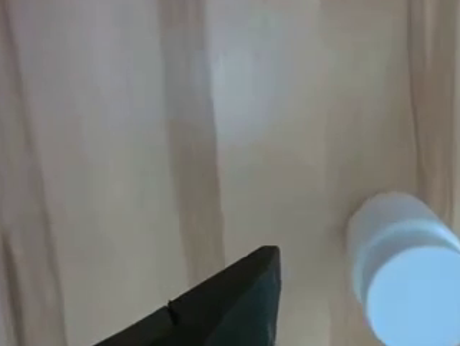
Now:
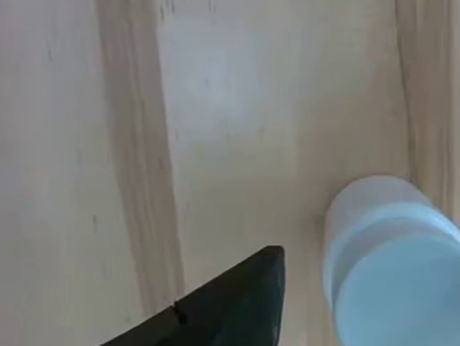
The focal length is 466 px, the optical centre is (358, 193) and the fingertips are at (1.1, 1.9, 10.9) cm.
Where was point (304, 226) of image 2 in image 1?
[330, 235]
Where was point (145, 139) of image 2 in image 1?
[199, 158]
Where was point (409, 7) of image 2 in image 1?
[419, 53]
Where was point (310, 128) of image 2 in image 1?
[336, 152]
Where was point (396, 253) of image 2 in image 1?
[411, 262]
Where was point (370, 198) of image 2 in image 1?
[386, 213]
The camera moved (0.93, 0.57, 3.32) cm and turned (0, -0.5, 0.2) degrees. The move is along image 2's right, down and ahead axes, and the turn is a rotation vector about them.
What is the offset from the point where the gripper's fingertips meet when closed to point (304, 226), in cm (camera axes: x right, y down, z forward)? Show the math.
Same point in image 1: (330, 235)
Lens distortion: small
With the camera's turn undone = (330, 235) rotated by (0, 0.5, -0.2) degrees = (334, 235)
Shift in x = 334 − 304 = 30 px
Pixels from centre = 334 − 358 = -24 px
Depth = (focal length × move right − pixels from centre × move ahead) / shift = (466 × 0.93 − (-24) × 3.32) / 30 = (433.38 − (-79.68)) / 30 = 513.06 / 30 = 17.1 cm
Right of the camera = (x − centre x) × depth / focal length = (304 − 358) × 17.1 / 466 = -2.0 cm
Down from the camera = (y − centre y) × depth / focal length = (226 − 193) × 17.1 / 466 = 1.2 cm
Offset = (right, down, depth) − fingertips = (-2.0, 1.2, 17.1) − (1.1, 1.9, 10.9) = (-3.1, -0.7, 6.2) cm
Would the fingertips close on that exact spot? no
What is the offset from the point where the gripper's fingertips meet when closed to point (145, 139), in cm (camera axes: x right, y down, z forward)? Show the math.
Same point in image 1: (199, 158)
Lens distortion: small
With the camera's turn undone = (199, 158) rotated by (0, 0.5, -0.2) degrees = (203, 159)
Shift in x = 203 − 145 = 58 px
Pixels from centre = 203 − 358 = -155 px
Depth = (focal length × move right − pixels from centre × move ahead) / shift = (466 × 0.93 − (-155) × 3.32) / 58 = (433.38 − (-514.6)) / 58 = 947.98 / 58 = 16.3 cm
Right of the camera = (x − centre x) × depth / focal length = (145 − 358) × 16.3 / 466 = -7.5 cm
Down from the camera = (y − centre y) × depth / focal length = (139 − 193) × 16.3 / 466 = -1.9 cm
Offset = (right, down, depth) − fingertips = (-7.5, -1.9, 16.3) − (1.1, 1.9, 10.9) = (-8.6, -3.8, 5.4) cm
Would the fingertips close on that exact spot? no
